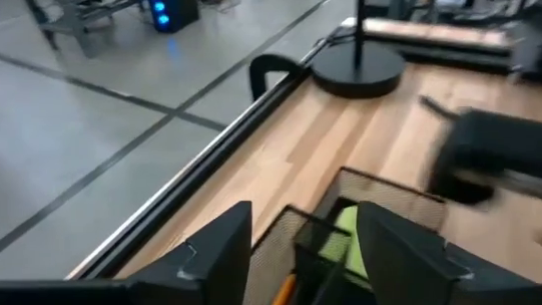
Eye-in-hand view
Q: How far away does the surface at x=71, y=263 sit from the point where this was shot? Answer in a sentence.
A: The surface at x=71, y=263 appears at a camera distance of 1.38 m.
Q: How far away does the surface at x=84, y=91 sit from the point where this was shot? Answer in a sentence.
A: The surface at x=84, y=91 appears at a camera distance of 2.55 m.
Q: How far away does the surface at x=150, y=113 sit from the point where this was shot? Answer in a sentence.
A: The surface at x=150, y=113 appears at a camera distance of 2.21 m.
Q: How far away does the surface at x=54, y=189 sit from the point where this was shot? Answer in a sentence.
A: The surface at x=54, y=189 appears at a camera distance of 1.75 m.
